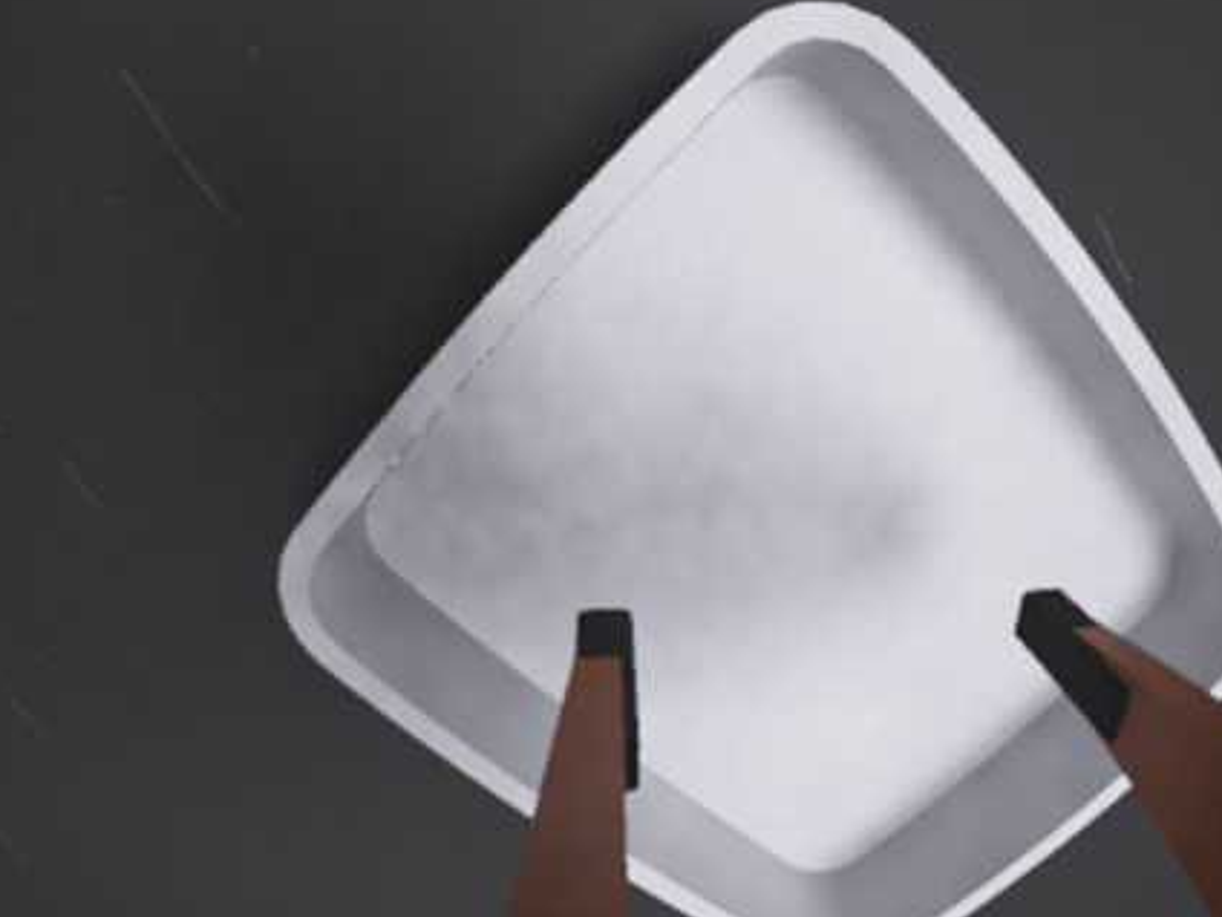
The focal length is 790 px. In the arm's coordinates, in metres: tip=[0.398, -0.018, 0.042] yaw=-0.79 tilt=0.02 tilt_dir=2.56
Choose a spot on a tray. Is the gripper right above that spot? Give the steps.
Tray: pixel (791, 503)
Where the gripper would land: (789, 526)
Error right in the image ≈ 0.000 m
Error up in the image ≈ 0.006 m
Image right, in the arm's axes = (cos(yaw), sin(yaw)) = (cos(-0.79), sin(-0.79)) = (0.704, -0.710)
Image up, in the arm's axes = (-sin(yaw), cos(yaw)) = (0.710, 0.704)
Move = error right × image right + error up × image up = 0.000 × (0.704, -0.710) + 0.006 × (0.710, 0.704) = (0.004, 0.004) m
New position = tip + move = (0.398, -0.018) + (0.004, 0.004) = (0.402, -0.014) m
Length of the move = √(0.004² + 0.004²) = 0.006 m
Lined up (within 0.02 m)? 0.006 < 0.02, so yes
